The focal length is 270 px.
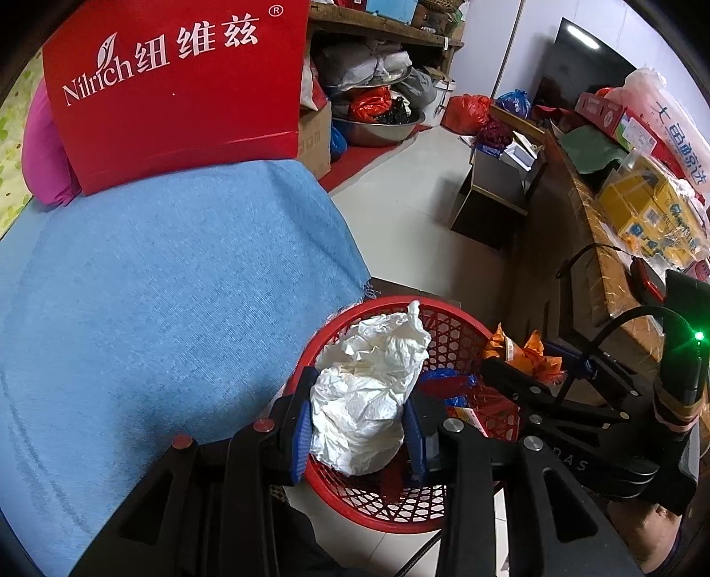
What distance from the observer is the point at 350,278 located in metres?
0.299

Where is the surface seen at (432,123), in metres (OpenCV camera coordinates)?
(0.512, -1.178, 1.447)

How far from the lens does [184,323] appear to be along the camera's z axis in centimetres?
18.0

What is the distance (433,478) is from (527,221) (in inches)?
33.34

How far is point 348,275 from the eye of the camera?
300mm

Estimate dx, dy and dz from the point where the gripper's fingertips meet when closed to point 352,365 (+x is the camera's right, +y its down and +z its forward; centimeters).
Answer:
(0.0, -1.2, -3.0)

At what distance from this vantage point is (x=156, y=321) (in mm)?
174

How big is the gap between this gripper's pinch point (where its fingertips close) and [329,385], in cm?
3.7

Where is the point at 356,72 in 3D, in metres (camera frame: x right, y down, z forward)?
(0.010, -0.853, 0.740)

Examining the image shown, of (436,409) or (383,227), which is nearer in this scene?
(436,409)

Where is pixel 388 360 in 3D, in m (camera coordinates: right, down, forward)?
(0.013, 0.020, 0.097)

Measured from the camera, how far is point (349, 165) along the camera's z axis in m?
1.035

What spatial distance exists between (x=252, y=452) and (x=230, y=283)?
171 millimetres

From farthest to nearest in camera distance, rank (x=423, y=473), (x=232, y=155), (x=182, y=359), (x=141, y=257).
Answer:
(x=232, y=155), (x=141, y=257), (x=182, y=359), (x=423, y=473)

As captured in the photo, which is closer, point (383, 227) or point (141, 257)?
point (141, 257)

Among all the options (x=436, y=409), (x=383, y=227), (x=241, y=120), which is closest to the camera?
(x=436, y=409)

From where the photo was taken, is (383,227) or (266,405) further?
(383,227)

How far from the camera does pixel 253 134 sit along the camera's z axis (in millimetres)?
253

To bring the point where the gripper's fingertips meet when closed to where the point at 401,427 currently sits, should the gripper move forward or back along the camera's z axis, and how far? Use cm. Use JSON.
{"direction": "back", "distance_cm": 3.6}

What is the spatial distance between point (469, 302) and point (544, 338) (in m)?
0.411

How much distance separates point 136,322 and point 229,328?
0.275ft

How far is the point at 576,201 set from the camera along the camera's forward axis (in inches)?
13.54

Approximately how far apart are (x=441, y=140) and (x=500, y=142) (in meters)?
0.389

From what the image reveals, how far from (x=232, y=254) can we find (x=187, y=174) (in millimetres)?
155

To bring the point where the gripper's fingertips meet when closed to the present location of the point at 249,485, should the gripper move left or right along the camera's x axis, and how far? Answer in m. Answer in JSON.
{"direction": "left", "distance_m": 0.024}

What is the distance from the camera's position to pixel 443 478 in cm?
6.1

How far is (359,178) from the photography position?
3.299 feet
